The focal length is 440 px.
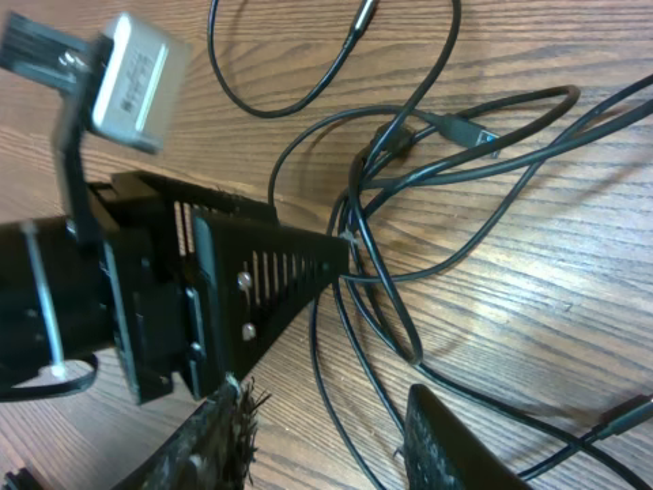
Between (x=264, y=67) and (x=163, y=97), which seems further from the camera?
(x=264, y=67)

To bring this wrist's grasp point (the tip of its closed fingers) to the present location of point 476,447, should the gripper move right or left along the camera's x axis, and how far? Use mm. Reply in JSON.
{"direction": "right", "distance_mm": 22}

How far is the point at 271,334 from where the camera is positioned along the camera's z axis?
0.581 feet

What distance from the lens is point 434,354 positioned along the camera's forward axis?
0.866ft

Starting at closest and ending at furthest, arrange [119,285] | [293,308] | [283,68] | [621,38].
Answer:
[119,285] → [293,308] → [621,38] → [283,68]

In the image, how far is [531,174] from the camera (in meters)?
0.244

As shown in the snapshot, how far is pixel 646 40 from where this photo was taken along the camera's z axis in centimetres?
22.1

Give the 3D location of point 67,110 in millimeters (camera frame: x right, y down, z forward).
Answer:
(-83, -43, 142)

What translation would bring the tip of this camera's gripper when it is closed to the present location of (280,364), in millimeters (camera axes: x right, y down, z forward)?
(-35, 53, 230)

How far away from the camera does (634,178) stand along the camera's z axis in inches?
8.59

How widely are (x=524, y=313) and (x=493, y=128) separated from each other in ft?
0.356

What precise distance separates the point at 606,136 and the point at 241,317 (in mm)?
206

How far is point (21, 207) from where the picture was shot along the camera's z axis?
573 millimetres

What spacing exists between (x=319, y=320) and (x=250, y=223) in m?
0.164

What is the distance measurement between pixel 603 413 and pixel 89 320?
0.237 meters

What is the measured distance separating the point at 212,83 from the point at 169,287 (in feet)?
0.959

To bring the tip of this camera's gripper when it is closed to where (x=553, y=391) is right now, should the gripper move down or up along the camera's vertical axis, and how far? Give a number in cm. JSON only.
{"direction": "down", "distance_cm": 4.2}

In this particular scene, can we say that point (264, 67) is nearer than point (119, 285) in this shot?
No

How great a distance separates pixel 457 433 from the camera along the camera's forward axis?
0.070 metres

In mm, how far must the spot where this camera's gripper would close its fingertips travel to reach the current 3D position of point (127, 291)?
87

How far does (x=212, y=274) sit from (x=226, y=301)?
0.011 m

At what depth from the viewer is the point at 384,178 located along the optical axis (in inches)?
11.44

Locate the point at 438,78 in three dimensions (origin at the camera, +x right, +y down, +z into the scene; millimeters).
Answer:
(72, -107, 281)

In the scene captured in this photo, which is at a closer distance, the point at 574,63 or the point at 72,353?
the point at 72,353

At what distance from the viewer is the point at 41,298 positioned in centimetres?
15.1

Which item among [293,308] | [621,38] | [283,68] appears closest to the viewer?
[293,308]

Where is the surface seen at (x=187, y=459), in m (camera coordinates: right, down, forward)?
(-0.020, 0.031, 0.063)
